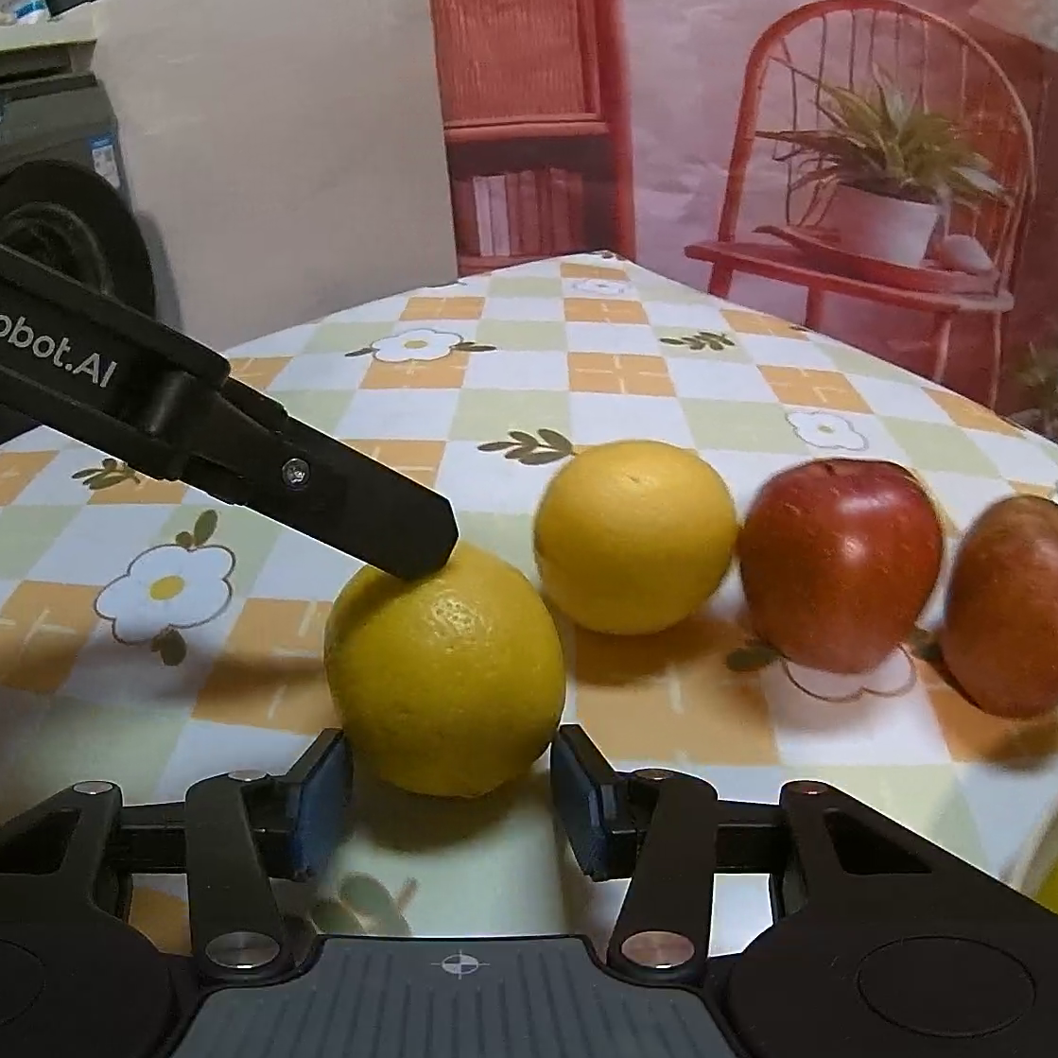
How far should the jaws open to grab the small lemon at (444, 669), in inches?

1.9 in

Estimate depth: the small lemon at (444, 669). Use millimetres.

132 mm

